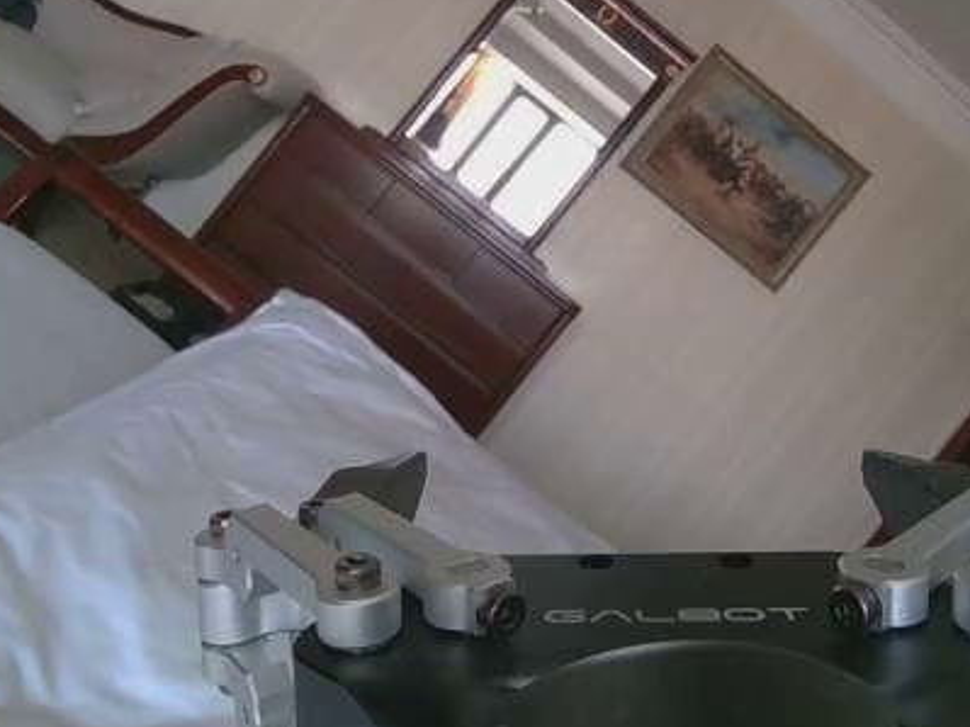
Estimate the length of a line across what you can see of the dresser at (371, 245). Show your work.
Physical size ≈ 112.7 cm
Endpoints: (257, 166), (536, 360)
Size in pixels = √((536 - 257)² + (360 - 166)²) = 340 px
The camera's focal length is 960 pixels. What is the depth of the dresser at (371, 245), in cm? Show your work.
Distance = focal length × physical size / size in pixels = 960 × 112.7 / 340 = 318.2 cm
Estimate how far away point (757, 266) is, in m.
3.772
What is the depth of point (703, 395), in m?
3.783
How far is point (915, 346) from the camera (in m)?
3.848
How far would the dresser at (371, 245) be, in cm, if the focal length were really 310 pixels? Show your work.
Distance = focal length × physical size / size in pixels = 310 × 112.7 / 340 = 102.8 cm
